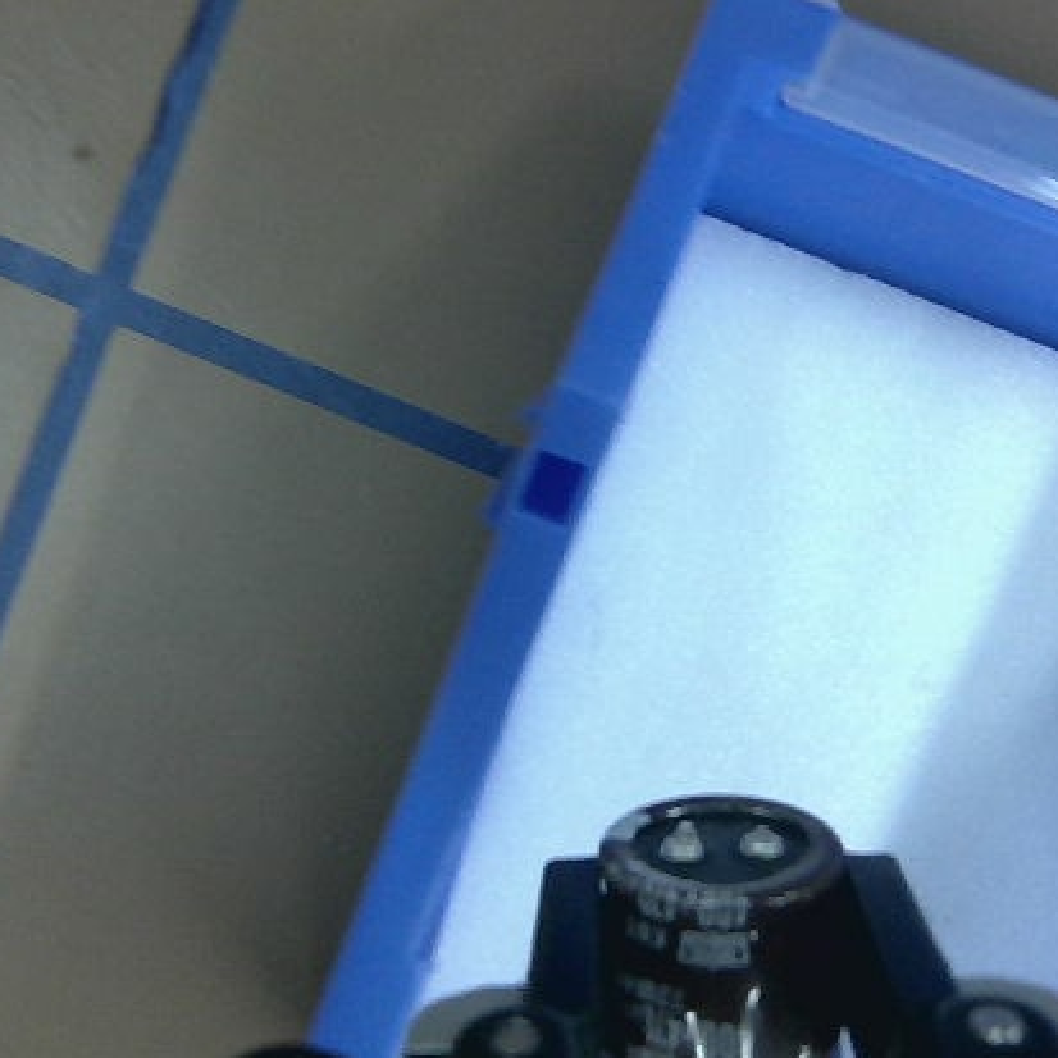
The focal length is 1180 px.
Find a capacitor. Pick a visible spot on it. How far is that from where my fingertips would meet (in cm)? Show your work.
Where the fingertips would meet: at (720, 926), depth ≈ 16.0 cm
Capacitor: at (718, 885), depth ≈ 13.4 cm
Forward = object depth − fingertip depth = 13.4 − 16.0 = -2.6 cm
Right of the fingertips ≈ -0.2 cm
Down from the fingertips ≈ -1.4 cm
Distance = √(forward² + right² + down²) = √((-2.6)² + (-0.2)² + (-1.4)²) = 3.0 cm
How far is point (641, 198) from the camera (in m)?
0.248
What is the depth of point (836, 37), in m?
0.259
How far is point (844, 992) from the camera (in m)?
0.121
